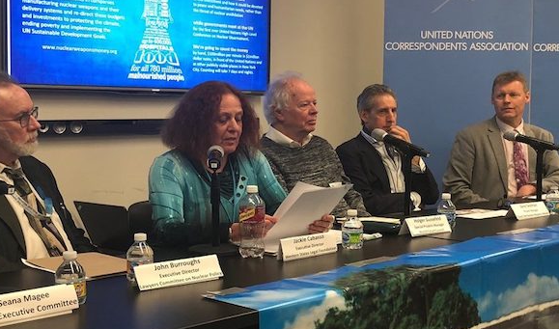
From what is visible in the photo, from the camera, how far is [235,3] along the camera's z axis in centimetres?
405

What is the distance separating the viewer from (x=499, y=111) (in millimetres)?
4026

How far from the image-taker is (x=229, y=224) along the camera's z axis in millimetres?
2347

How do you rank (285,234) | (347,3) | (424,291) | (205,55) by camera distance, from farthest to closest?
(347,3)
(205,55)
(285,234)
(424,291)

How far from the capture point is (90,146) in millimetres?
3556

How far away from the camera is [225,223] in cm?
237

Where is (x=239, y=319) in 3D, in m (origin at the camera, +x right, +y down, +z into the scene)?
(-0.07, 0.29, 1.47)

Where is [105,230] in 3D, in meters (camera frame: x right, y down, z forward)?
(-0.73, 0.27, 3.25)

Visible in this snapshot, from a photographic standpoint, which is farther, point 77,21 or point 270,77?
point 270,77

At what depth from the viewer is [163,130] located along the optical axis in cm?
266

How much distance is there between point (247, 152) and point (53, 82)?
1.11 metres

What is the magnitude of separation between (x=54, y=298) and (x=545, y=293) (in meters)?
1.41

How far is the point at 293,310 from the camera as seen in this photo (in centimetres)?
155

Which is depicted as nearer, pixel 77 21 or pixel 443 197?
pixel 443 197

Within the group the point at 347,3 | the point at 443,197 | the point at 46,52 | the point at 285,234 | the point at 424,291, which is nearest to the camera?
the point at 424,291

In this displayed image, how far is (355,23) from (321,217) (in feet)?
9.28

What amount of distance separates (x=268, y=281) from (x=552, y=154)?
8.88 feet

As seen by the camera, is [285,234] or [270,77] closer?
[285,234]

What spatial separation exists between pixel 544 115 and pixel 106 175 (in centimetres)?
257

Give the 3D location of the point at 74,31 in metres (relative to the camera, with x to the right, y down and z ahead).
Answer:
(-0.90, -0.58, 3.39)

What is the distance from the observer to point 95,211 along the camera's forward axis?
3.29m

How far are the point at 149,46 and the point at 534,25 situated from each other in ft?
7.57

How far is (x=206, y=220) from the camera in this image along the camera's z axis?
2510 mm
